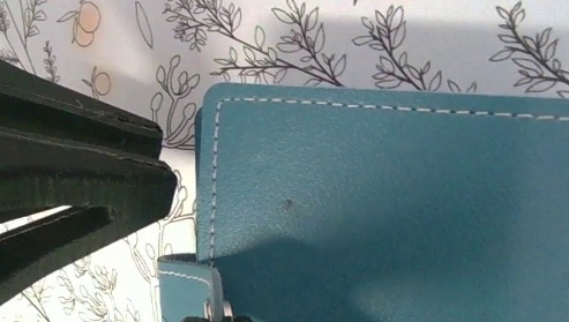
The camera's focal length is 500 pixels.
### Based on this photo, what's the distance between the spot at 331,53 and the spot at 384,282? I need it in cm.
5.2 cm

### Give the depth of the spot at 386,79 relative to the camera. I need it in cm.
11.2 cm

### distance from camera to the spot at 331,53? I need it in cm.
11.6 cm

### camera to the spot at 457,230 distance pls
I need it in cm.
8.9 cm

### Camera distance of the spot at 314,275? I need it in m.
0.098 m

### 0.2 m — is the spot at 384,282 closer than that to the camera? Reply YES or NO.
YES

